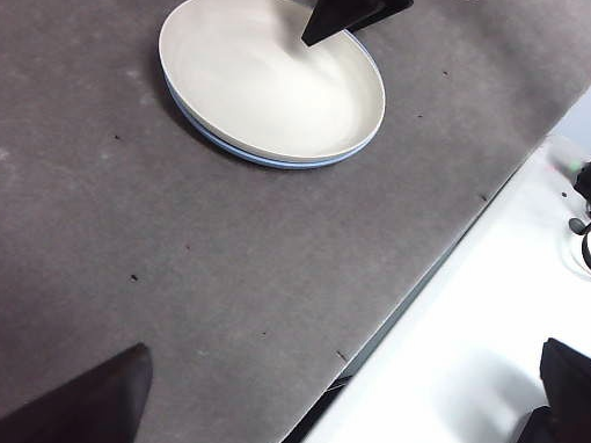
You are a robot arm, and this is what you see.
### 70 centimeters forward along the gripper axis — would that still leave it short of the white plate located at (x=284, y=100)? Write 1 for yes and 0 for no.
0

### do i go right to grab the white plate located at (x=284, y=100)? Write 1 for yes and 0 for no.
0

